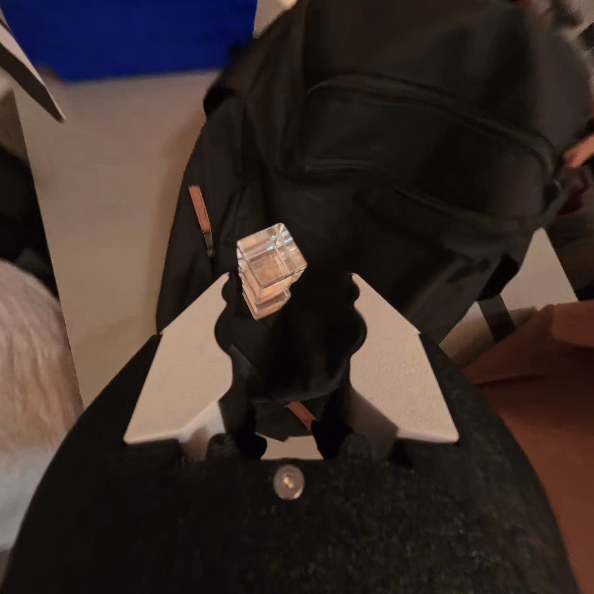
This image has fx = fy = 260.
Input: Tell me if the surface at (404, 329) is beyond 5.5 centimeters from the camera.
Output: Yes
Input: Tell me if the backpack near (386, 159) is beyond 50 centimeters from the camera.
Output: No
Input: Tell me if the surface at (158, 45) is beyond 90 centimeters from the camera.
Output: No
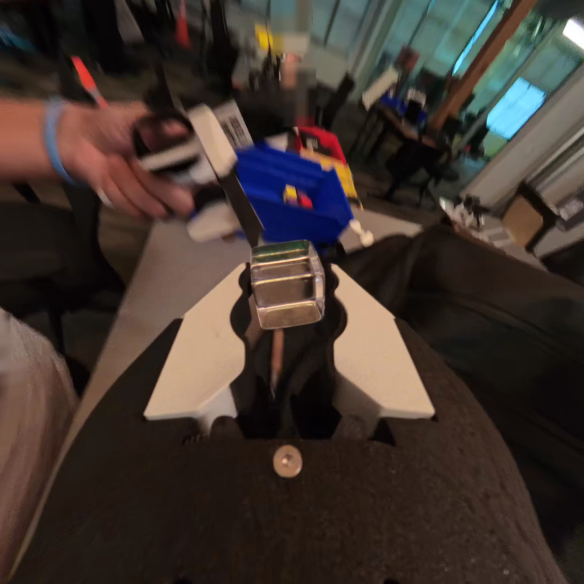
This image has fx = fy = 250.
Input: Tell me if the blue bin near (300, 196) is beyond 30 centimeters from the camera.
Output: Yes
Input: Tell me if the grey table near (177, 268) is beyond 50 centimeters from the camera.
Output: No
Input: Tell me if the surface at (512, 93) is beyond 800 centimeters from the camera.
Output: No
